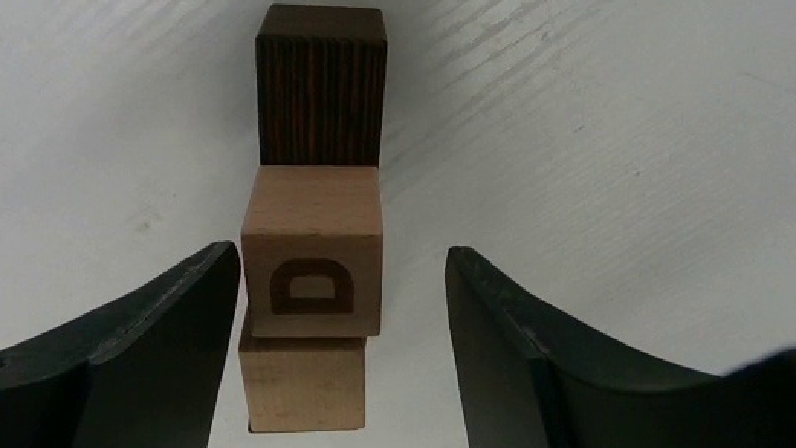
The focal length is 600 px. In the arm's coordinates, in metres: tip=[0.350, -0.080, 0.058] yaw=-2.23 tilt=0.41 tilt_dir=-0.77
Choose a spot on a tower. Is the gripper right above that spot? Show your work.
Tower: at (312, 274)
Spot straight below the gripper: (341, 258)
Offset right in the picture: about -0.007 m
Offset up in the picture: about 0.010 m, after correcting for the viewing angle (in raw pixels, the point is below the landing spot)
Picture right, in the arm's axes = (cos(yaw), sin(yaw)) = (cos(-2.23), sin(-2.23)) = (-0.612, -0.790)
Picture up, in the arm's axes = (-sin(yaw), cos(yaw)) = (0.790, -0.612)
Move = offset right * picture right + offset up * picture up = -0.007 * (-0.612, -0.790) + 0.010 * (0.790, -0.612) = (0.012, -0.001) m
Goal = tip + move = (0.350, -0.080) + (0.012, -0.001) = (0.362, -0.081) m
Distance to move = sqrt(0.012^2 + (-0.001)^2) = 0.012 m
Lined up (within 0.02 m)? 0.012 < 0.02, so yes
